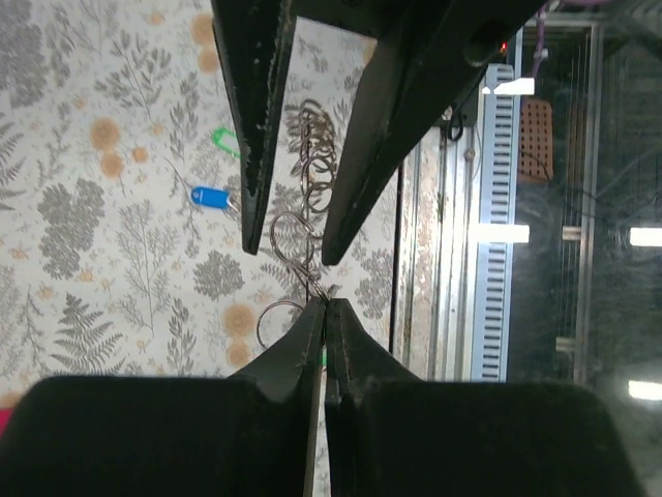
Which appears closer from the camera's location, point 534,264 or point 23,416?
point 23,416

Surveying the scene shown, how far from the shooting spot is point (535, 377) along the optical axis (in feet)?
1.487

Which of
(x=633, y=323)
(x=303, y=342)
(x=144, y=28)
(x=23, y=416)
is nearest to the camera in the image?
(x=23, y=416)

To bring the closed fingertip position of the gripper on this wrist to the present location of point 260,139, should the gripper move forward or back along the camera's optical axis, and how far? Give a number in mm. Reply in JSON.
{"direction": "back", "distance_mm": 51}

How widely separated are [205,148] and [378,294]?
0.273m

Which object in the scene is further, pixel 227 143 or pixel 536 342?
pixel 227 143

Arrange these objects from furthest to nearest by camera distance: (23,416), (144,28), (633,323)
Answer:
(144,28) > (633,323) > (23,416)

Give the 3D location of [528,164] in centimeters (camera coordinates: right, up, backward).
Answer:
(22.3, 10.3, -45.8)

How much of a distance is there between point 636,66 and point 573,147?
115 millimetres

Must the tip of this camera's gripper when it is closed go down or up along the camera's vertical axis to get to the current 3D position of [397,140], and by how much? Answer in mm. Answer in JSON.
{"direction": "up", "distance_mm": 46}

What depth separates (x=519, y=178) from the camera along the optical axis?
1.504 ft

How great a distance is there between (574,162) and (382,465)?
0.518 metres

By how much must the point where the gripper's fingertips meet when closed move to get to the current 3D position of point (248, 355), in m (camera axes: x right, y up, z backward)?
(-0.098, -0.103, -0.332)

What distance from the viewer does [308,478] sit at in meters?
0.072

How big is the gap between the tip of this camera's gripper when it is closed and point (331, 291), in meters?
0.326

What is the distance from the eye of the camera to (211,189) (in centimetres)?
47.8

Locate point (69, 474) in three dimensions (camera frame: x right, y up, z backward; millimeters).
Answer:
(-19, -16, -29)

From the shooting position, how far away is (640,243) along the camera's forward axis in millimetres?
446

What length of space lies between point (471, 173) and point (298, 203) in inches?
8.03

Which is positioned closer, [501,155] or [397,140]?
[397,140]

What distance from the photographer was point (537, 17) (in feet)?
1.487

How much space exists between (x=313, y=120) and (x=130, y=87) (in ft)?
0.773

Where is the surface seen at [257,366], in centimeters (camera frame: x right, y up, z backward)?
(-1.6, -2.3, -8.2)

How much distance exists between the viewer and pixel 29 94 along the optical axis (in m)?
0.508

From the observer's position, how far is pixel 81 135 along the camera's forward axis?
0.502m

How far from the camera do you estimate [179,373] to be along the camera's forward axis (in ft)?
1.601

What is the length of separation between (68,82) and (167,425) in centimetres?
61.7
